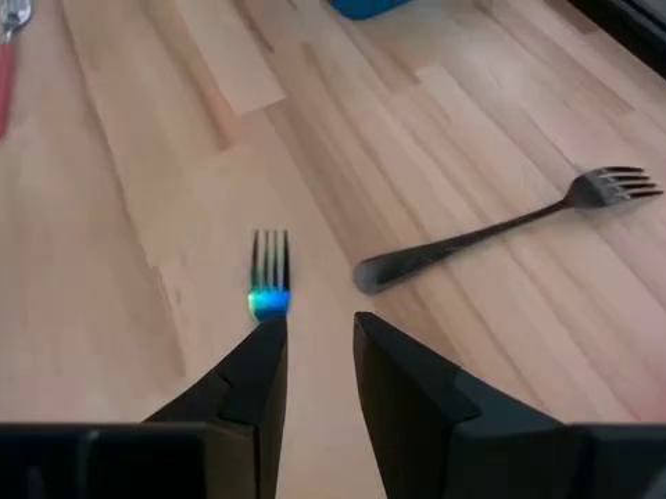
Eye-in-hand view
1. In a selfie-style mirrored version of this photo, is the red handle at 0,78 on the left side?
no
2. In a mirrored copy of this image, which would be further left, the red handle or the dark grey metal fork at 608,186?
the dark grey metal fork
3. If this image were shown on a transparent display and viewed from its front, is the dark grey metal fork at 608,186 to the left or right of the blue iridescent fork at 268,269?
right
